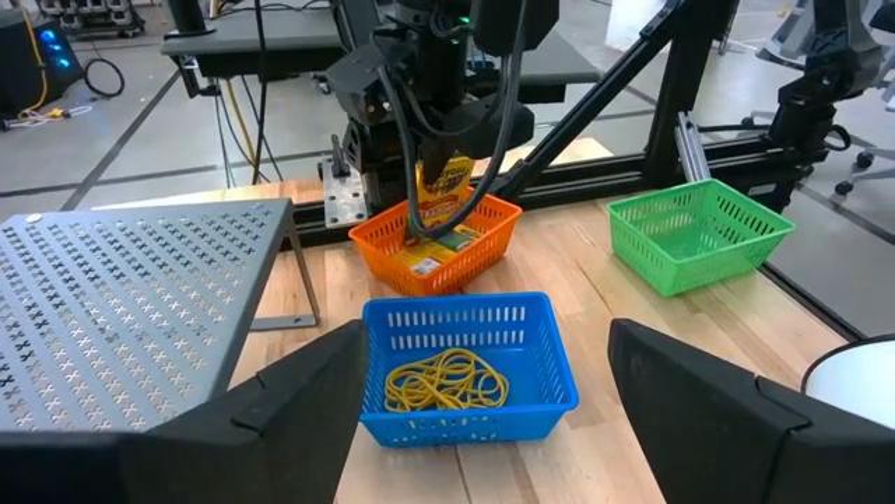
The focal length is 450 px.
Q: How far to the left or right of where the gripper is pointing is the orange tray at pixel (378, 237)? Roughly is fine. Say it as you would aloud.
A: left by nine centimetres
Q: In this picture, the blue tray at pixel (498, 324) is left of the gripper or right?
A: right
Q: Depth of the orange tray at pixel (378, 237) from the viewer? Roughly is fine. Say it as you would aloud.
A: forty-eight centimetres
